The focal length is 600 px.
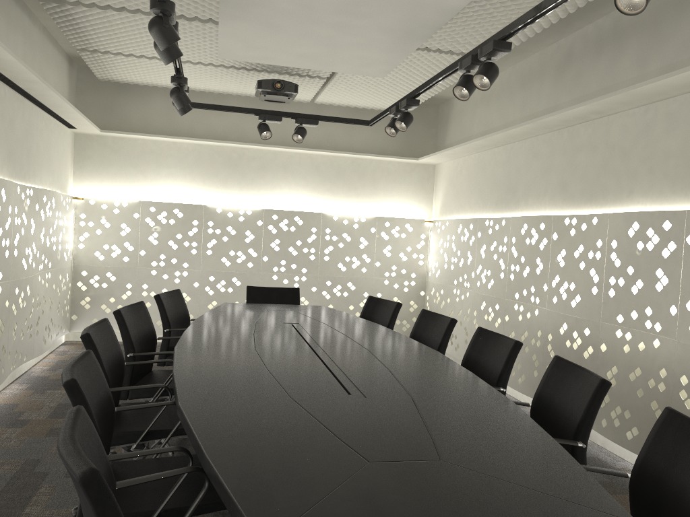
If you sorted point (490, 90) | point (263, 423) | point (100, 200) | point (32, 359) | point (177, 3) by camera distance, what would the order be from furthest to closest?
point (100, 200), point (490, 90), point (32, 359), point (177, 3), point (263, 423)

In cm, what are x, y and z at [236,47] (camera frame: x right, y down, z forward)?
(-58, -113, 319)

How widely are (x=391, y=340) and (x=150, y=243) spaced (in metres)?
3.54

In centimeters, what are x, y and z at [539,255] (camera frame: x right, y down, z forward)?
(139, -2, 427)

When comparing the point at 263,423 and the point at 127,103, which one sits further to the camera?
the point at 127,103

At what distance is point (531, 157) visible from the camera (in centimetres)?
459

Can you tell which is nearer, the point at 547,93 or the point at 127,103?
the point at 547,93

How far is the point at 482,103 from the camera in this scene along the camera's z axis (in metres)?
5.48

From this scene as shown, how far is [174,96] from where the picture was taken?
350 centimetres

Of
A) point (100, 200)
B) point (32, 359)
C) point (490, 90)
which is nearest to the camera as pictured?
point (32, 359)

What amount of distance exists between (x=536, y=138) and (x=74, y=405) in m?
3.88

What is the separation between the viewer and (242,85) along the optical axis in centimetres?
544

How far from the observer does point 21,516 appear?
2.36m

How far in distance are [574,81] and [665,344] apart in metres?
1.93

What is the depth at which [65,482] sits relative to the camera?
8.83 ft

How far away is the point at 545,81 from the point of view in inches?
175

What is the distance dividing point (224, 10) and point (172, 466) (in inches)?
75.6

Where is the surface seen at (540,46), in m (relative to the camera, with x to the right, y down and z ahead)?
(1.45, -1.57, 4.44)

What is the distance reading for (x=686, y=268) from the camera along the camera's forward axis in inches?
116

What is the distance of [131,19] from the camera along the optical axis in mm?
3844

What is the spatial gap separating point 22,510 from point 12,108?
2.74 metres

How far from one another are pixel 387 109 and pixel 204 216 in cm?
249

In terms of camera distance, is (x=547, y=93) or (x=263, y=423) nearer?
(x=263, y=423)
